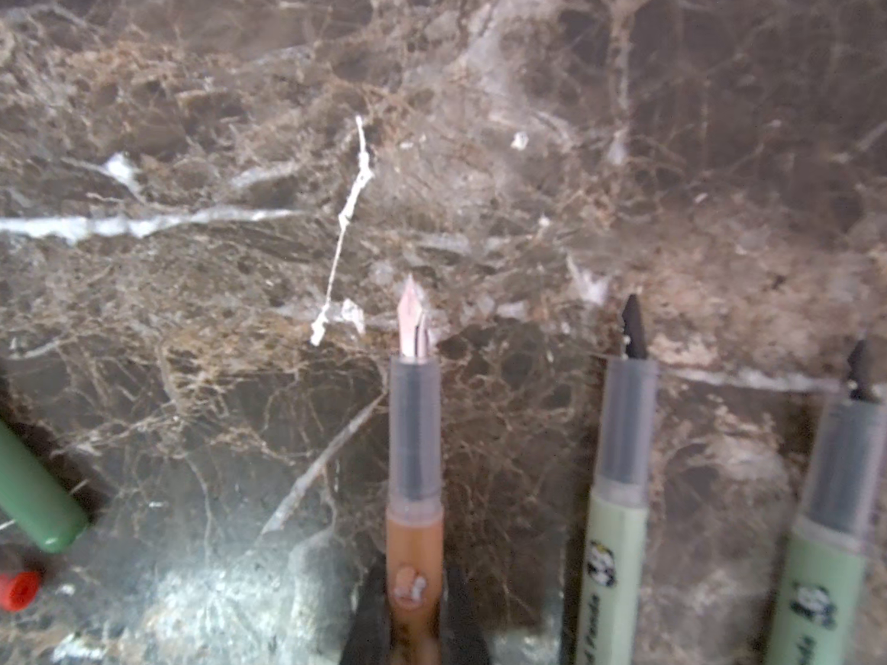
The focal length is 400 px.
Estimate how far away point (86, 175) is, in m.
0.11
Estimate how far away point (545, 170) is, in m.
0.10
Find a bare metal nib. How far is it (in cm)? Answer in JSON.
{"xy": [410, 308], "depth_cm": 9.8}
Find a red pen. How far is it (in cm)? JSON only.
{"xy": [16, 589], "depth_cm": 9.9}
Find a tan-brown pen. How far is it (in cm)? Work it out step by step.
Position in the image: (414, 528)
Edge pixels: (389, 479), (441, 479)
Size in the image = 441 − 389 = 52 px
Actual size ≈ 1.1 cm
Depth = focal length × actual size / size in the image = 400 × 1.1 / 52 = 8.5 cm
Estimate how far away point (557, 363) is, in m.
0.10
